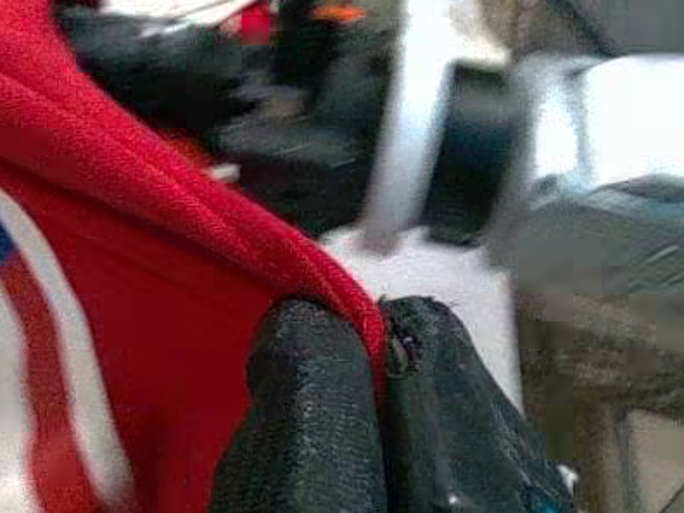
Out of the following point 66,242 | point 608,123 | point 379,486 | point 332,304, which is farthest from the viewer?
point 608,123

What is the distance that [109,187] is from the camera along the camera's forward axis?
0.093m

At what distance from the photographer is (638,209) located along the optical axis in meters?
0.160

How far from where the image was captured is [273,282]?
90mm

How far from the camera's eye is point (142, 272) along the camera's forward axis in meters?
0.109

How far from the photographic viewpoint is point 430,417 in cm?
6.7

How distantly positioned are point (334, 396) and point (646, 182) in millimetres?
114

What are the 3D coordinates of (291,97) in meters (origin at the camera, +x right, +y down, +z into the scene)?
(-0.012, -0.038, 0.166)

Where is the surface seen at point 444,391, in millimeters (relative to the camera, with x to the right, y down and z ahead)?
(10, 14, 71)

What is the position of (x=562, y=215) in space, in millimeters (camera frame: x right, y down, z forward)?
(50, -9, 162)

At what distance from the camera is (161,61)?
16.6 centimetres

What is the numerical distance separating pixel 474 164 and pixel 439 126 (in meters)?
0.012

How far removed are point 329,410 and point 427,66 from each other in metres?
0.110

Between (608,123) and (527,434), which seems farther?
(608,123)

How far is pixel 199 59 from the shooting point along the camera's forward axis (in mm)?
166

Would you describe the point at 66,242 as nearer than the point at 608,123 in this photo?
Yes

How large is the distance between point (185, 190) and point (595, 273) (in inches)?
4.73

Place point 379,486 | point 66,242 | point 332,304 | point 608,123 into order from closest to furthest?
1. point 379,486
2. point 332,304
3. point 66,242
4. point 608,123

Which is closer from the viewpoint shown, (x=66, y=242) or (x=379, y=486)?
(x=379, y=486)

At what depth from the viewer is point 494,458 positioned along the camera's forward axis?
0.064 meters

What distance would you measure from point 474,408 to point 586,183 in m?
0.100

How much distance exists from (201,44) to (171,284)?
0.085 meters

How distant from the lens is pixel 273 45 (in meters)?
0.171
